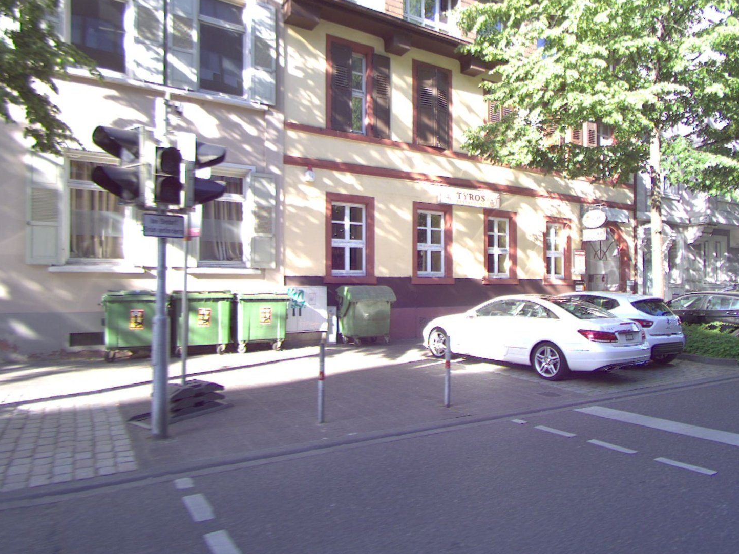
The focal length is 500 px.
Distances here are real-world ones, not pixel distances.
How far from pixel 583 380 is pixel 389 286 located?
6.75 metres

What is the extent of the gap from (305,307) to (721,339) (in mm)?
9454

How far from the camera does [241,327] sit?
11171 millimetres

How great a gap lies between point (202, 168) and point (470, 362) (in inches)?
264

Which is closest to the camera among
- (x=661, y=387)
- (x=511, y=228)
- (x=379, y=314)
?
(x=661, y=387)

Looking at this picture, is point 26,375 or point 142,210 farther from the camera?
point 26,375

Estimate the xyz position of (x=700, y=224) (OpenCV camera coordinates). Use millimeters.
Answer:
(14290, -2169, 21526)

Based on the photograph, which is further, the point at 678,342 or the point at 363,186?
the point at 363,186

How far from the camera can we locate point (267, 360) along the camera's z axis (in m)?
10.3

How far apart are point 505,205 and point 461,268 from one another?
9.27 feet

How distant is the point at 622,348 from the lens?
26.4 feet

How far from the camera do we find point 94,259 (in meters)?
10.7

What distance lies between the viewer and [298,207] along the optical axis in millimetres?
12778

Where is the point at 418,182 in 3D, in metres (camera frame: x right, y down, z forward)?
(1.43, -2.66, 14.67)

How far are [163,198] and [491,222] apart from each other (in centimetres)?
1000

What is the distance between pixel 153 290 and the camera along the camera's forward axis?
1101 cm

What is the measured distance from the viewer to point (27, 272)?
9898 mm

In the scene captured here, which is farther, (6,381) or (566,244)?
(566,244)

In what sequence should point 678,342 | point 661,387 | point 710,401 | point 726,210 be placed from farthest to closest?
point 726,210, point 678,342, point 661,387, point 710,401

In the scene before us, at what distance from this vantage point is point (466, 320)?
10.1m

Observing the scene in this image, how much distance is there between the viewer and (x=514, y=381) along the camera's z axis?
824cm

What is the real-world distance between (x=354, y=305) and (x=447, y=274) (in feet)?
13.2

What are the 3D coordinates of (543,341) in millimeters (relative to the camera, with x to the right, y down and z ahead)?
(2995, 1064, 8598)
